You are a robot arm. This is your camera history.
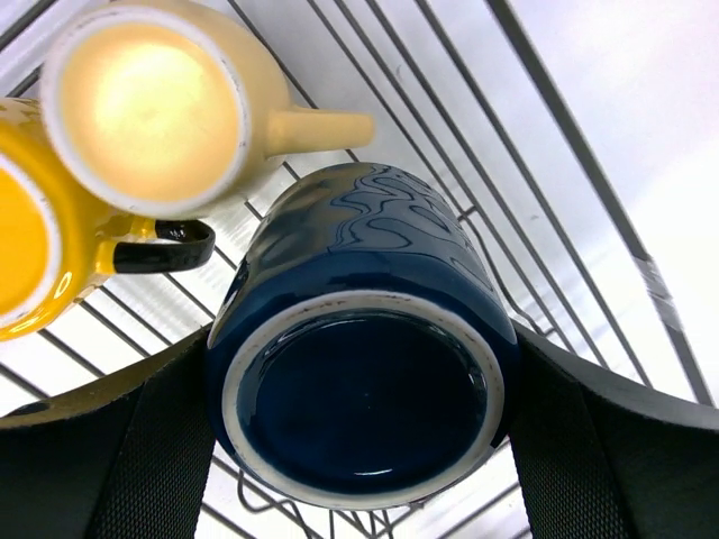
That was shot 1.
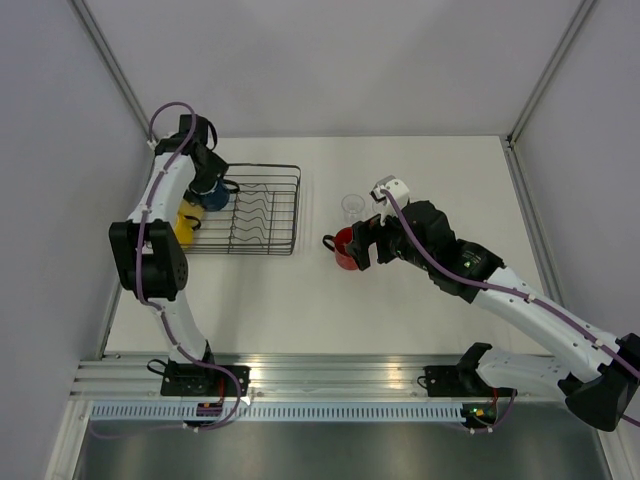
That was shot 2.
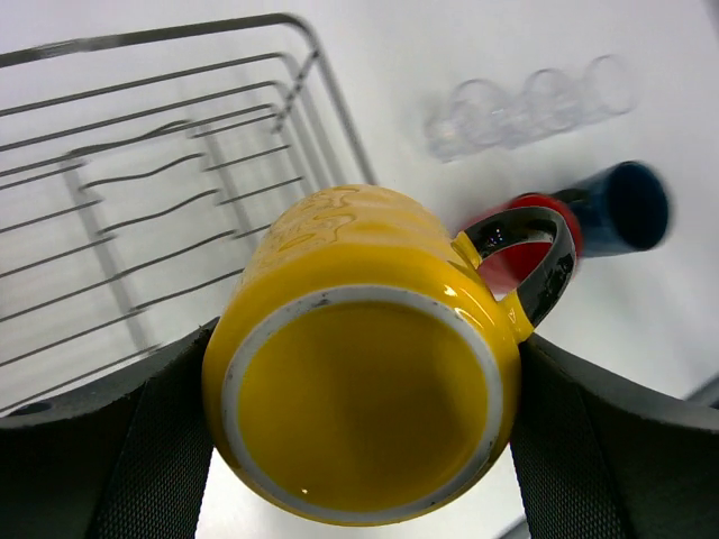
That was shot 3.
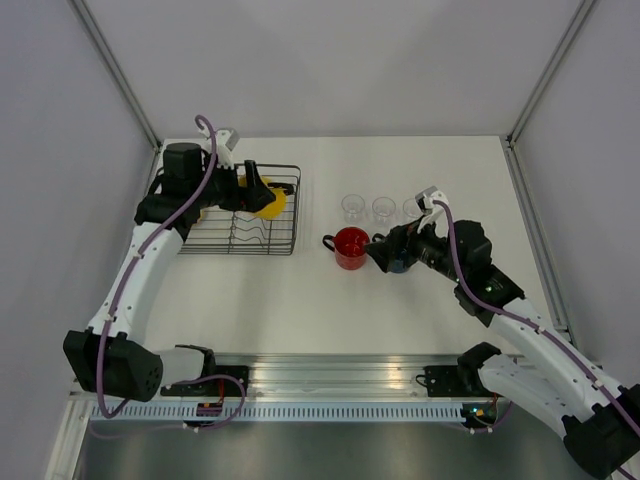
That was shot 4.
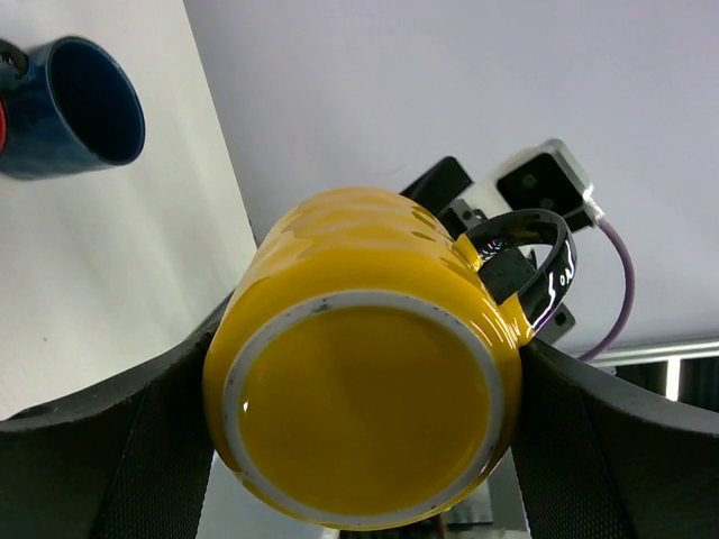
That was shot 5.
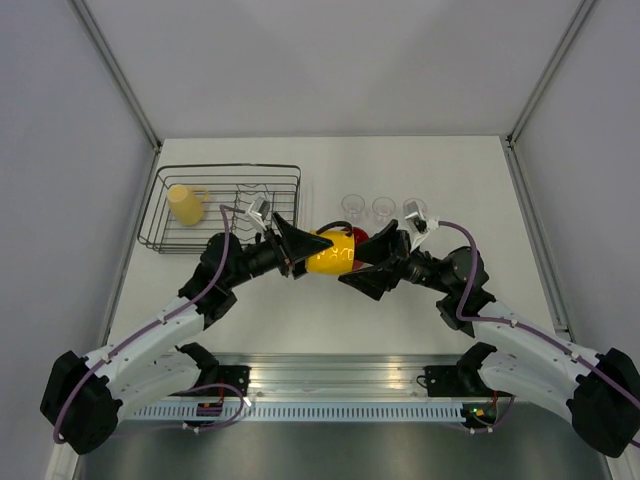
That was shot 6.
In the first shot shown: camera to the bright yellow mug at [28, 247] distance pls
Around 5.7 in

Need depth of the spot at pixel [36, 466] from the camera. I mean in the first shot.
Around 2.4 in

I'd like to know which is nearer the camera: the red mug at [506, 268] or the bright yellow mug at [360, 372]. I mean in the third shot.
The bright yellow mug

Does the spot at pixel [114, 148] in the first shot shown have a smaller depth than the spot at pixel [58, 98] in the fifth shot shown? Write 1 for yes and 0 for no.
1

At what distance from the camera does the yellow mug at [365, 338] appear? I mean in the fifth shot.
Around 3.7 in

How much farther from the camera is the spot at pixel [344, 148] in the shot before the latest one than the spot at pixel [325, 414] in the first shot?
24.5 in

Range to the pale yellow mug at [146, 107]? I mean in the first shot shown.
Around 4.8 in

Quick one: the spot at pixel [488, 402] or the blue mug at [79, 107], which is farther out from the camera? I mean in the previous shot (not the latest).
The blue mug at [79, 107]

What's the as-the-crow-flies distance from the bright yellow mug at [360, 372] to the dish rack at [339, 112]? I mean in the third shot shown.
Around 14.9 in

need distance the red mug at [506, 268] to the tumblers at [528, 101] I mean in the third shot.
Around 9.3 in

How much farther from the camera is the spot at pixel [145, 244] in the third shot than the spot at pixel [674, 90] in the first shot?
3.1 in

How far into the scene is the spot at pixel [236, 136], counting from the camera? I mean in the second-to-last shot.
Around 29.4 in

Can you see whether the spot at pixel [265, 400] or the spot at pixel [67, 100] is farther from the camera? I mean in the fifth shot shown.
The spot at pixel [67, 100]

